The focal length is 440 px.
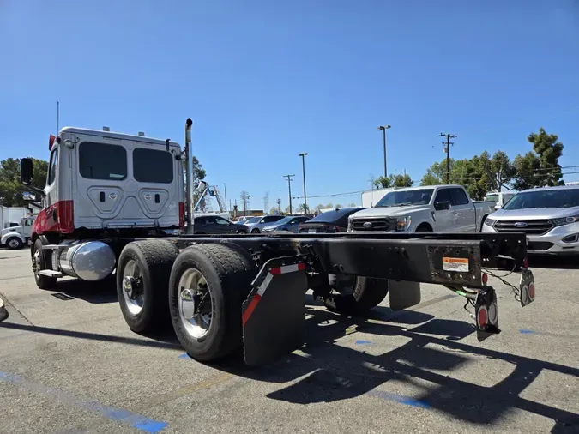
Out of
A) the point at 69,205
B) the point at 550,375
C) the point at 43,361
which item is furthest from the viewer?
the point at 69,205

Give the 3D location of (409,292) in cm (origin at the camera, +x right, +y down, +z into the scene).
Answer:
(130, 81, 473)

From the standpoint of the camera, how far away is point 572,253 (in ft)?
28.8

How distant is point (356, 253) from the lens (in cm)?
357

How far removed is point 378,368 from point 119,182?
236 inches

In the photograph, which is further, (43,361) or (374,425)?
(43,361)

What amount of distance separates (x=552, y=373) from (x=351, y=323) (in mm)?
2284

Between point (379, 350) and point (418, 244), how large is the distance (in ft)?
5.53

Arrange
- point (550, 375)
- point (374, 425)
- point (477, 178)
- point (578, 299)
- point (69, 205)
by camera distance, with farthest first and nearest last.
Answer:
point (477, 178) → point (69, 205) → point (578, 299) → point (550, 375) → point (374, 425)

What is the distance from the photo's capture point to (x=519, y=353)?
13.4 feet

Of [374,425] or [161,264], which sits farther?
[161,264]

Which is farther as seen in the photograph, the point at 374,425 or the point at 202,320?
the point at 202,320

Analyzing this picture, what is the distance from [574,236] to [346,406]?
7.81 m

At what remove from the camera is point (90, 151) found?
7.70 m

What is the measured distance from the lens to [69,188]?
24.5 feet

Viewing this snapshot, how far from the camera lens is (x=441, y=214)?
38.8 ft

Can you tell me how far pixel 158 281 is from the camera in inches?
194

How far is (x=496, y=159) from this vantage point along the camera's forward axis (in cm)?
5269

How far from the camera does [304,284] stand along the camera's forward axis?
12.8ft

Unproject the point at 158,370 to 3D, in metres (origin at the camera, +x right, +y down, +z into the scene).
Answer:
(-1.19, 1.39, 3.97)

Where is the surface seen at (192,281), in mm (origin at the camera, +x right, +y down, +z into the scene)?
(-965, 645, 4371)

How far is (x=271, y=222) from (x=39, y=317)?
23.5 m

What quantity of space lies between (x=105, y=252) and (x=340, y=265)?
16.3ft
